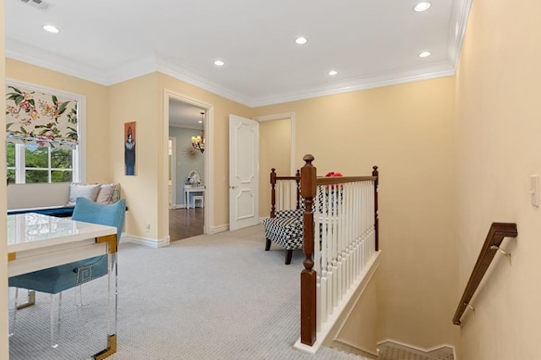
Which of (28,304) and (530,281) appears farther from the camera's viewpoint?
(28,304)

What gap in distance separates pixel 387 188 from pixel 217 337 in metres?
3.40

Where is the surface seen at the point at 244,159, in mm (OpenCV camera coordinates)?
(-488, -389, 5216)

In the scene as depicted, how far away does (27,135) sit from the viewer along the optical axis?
372cm

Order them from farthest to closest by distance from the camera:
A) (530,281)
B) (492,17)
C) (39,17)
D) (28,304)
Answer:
1. (39,17)
2. (28,304)
3. (492,17)
4. (530,281)

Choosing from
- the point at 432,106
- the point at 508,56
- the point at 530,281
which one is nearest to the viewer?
the point at 530,281

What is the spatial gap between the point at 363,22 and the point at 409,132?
1862mm

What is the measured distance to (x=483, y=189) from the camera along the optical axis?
188cm

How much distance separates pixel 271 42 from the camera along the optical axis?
332 centimetres

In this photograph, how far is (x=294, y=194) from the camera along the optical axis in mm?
4816

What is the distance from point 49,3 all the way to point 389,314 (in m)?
5.49

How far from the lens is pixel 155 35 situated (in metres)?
3.23

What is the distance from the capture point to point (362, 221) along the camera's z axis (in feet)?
9.33

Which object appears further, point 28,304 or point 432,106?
point 432,106

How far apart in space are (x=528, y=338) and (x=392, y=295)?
134 inches

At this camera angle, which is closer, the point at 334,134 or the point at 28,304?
the point at 28,304

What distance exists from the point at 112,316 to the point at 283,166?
467cm

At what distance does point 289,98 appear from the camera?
16.9 ft

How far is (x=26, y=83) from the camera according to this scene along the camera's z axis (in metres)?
3.63

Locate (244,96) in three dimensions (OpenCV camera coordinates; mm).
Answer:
(-504, -1606, 5388)

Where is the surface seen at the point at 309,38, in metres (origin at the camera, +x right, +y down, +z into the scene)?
(0.45, -1.65, 3.22)

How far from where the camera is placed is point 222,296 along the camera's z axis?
232cm

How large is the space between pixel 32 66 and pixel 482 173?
509cm
